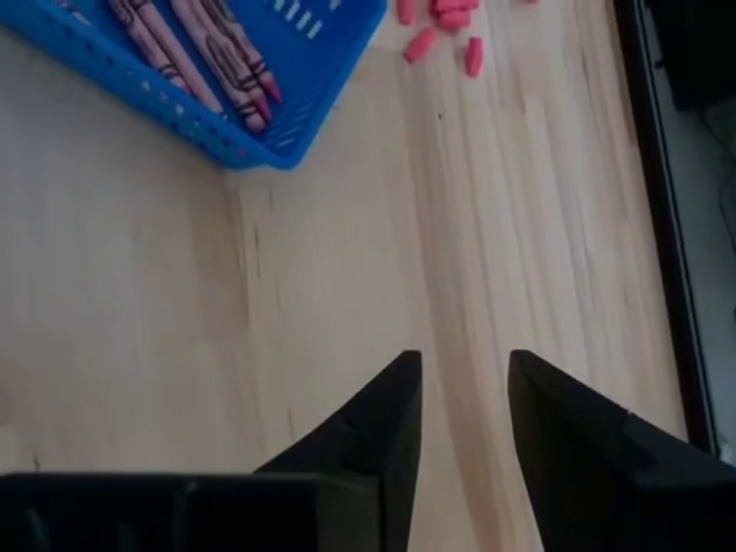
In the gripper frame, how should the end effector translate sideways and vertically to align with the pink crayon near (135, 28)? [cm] The alignment correction needed for the pink crayon near (135, 28) in the gripper frame is 13.9 centimeters to the left and 8.3 centimeters up.
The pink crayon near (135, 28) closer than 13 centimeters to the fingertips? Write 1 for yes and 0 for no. 0
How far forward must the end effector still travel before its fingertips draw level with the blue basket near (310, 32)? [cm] The axial distance from the jaws to the blue basket near (310, 32) is 20.6 centimeters.
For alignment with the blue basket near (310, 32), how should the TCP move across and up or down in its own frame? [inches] Aligning the claw with the blue basket near (310, 32) in the end effector's frame takes 2.8 inches to the left and 3.4 inches up.
